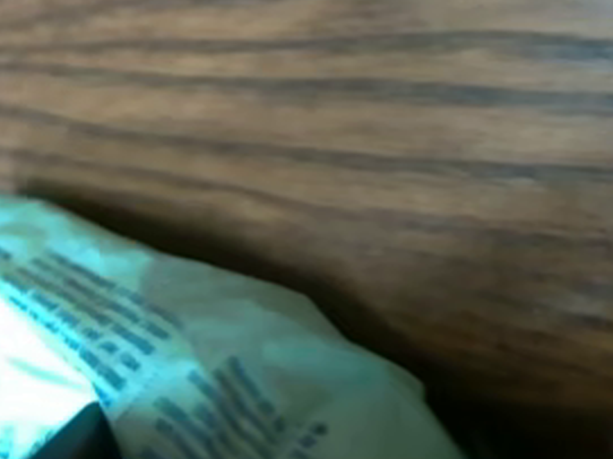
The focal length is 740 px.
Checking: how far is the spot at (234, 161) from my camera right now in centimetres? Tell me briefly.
10.9 centimeters.
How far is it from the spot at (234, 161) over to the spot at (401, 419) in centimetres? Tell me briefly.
approx 4.5 centimeters
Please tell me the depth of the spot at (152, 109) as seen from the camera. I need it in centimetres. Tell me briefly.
11.7 centimeters, roughly.
